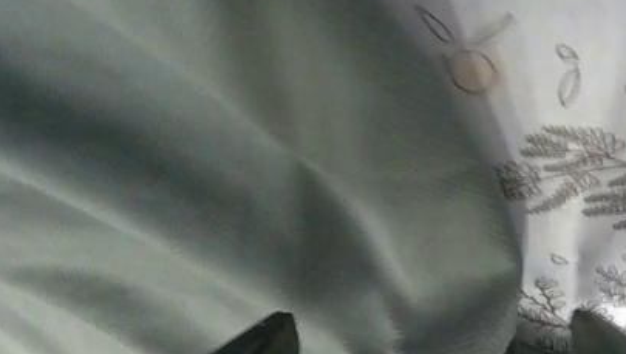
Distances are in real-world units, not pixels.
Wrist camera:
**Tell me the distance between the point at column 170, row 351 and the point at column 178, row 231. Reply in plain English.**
distance from the point at column 170, row 351 to the point at column 178, row 231 is roughly 6.7 cm

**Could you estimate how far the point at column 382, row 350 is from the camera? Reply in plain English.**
Measured from the camera, the point at column 382, row 350 is 16.3 cm away.

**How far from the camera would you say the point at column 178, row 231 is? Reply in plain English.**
The point at column 178, row 231 lies at roughly 17.0 cm from the camera.

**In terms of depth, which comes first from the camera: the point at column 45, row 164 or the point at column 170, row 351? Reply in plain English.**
Of the point at column 45, row 164 and the point at column 170, row 351, the shallower in depth is the point at column 45, row 164.

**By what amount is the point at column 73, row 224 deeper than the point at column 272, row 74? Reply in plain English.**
The depth offset of the point at column 73, row 224 relative to the point at column 272, row 74 is 6.2 cm.

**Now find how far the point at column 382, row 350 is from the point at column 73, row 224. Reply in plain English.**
Straight-line distance, the point at column 73, row 224 to the point at column 382, row 350: 9.7 cm.

